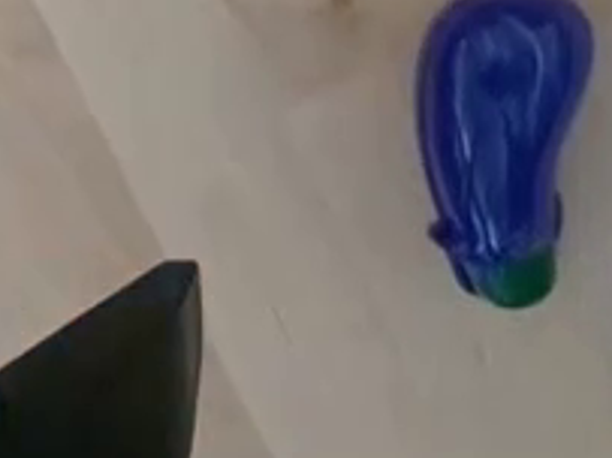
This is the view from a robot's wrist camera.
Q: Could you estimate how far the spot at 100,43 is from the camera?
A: ~24.1 centimetres
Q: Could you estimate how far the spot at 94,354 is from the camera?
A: ~8.0 centimetres
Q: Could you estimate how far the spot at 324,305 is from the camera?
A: ~25.2 centimetres
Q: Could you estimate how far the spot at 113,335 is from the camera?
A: ~8.3 centimetres
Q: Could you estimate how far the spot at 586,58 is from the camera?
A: ~19.2 centimetres
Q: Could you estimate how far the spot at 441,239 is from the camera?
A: ~21.6 centimetres
